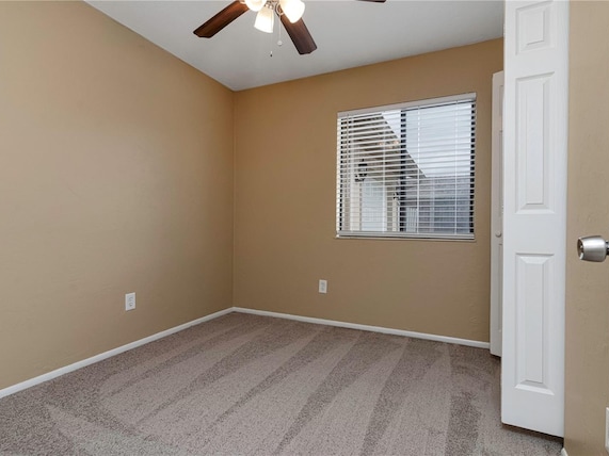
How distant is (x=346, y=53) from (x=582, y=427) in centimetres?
290

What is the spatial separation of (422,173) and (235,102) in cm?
223

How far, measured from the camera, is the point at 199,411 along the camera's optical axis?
1.72 meters

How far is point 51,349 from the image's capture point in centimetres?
211

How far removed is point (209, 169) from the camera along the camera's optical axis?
3413 mm

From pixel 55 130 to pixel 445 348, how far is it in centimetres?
321

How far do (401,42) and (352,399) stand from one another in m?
2.69

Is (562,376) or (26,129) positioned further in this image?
(26,129)

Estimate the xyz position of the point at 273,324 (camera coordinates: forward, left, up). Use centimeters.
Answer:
(327, 31, -96)

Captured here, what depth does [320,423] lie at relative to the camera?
1634 millimetres

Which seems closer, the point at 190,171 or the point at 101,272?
the point at 101,272

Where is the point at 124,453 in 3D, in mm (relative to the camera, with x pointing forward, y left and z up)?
(1405, 770, -964)

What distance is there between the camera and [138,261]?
2.68 meters

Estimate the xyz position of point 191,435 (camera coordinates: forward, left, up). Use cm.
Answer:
(154, 53, -97)

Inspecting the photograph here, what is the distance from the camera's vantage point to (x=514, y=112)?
153cm

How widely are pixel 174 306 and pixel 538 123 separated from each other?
298cm

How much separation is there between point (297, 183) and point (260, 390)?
81.1 inches

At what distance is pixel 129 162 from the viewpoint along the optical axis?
2.60 metres

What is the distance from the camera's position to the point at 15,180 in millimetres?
1915

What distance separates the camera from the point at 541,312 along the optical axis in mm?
1469

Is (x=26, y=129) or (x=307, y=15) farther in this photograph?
(x=307, y=15)

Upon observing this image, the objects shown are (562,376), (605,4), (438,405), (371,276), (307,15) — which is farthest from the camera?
(371,276)

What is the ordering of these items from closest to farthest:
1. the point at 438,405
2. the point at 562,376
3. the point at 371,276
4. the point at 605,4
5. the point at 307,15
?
the point at 605,4
the point at 562,376
the point at 438,405
the point at 307,15
the point at 371,276
